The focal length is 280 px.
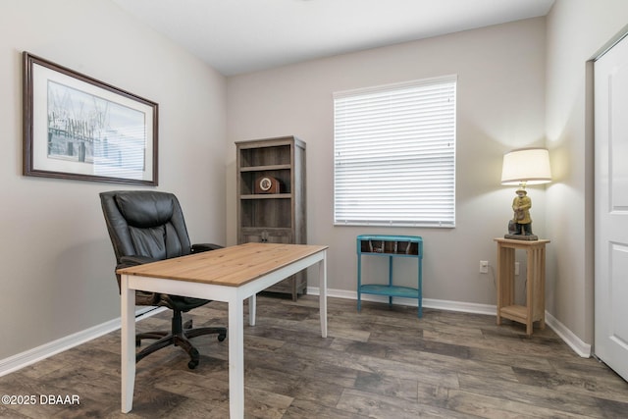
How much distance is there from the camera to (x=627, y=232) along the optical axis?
157 cm

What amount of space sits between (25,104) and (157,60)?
126 centimetres

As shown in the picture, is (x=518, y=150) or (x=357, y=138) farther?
(x=357, y=138)

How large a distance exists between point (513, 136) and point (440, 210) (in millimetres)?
909

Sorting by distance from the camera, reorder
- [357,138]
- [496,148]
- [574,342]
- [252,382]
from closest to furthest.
[252,382], [574,342], [496,148], [357,138]

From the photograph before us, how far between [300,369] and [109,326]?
1.68m

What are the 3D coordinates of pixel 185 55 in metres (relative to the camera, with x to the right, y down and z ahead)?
(-1.39, -1.67, 3.07)

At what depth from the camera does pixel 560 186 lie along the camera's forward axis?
2.23 meters

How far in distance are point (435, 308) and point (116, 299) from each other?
2.90m

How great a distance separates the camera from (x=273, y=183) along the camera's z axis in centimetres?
322

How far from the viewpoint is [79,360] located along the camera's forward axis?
6.10 ft

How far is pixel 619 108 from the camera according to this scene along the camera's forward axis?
163 centimetres

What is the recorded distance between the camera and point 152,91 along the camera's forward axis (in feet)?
8.87

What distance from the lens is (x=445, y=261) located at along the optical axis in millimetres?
2809

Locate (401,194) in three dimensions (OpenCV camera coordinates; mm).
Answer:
(914, -153, 2955)

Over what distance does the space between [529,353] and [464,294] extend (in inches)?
32.9

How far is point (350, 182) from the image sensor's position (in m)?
3.15

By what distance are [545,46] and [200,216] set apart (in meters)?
3.75

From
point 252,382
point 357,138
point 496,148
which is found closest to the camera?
point 252,382

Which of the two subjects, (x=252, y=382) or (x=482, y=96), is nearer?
(x=252, y=382)

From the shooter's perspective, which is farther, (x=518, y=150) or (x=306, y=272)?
(x=306, y=272)

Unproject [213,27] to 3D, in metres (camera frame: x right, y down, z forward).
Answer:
(-0.95, -1.72, 2.69)

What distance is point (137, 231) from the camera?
1.96m
